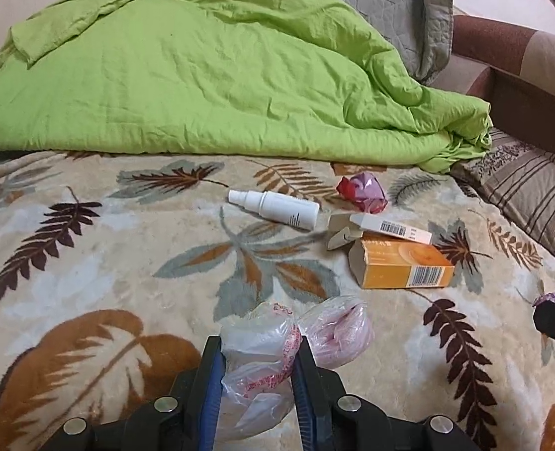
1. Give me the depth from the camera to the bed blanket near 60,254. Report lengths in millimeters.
227 millimeters
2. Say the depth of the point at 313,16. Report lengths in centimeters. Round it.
60 centimeters
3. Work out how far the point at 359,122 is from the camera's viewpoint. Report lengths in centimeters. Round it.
61 centimeters
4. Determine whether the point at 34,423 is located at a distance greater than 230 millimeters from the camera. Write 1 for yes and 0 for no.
0
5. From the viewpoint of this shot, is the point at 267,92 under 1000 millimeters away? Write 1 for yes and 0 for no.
1
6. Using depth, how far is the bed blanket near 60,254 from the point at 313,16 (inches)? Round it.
28 inches
